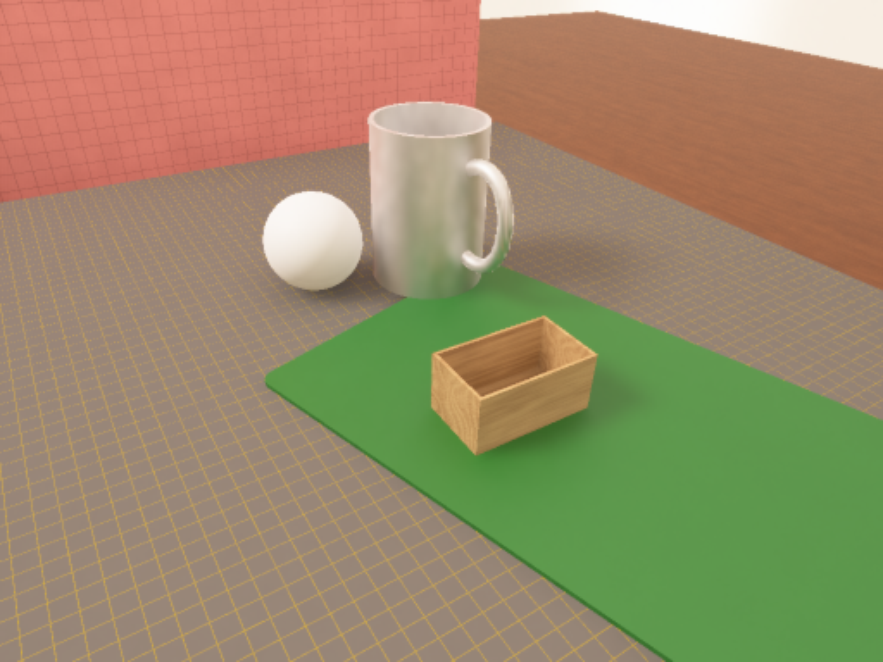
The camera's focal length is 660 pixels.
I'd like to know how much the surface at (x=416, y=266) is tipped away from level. ~90°
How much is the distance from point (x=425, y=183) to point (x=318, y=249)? ~80 mm
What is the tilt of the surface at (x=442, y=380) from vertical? ~0°
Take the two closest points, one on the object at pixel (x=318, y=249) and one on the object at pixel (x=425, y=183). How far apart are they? ~7 mm
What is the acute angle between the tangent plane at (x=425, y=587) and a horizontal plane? ~0°
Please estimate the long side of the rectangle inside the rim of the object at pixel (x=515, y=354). ~70 mm
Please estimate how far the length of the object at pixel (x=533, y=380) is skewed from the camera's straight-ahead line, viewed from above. ~57°
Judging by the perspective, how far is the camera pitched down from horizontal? ~34°
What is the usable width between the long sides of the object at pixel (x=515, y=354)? ~40 mm
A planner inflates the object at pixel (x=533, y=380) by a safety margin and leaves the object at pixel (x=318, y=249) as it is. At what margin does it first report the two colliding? ~125 mm
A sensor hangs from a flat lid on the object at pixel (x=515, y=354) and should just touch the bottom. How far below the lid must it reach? ~34 mm
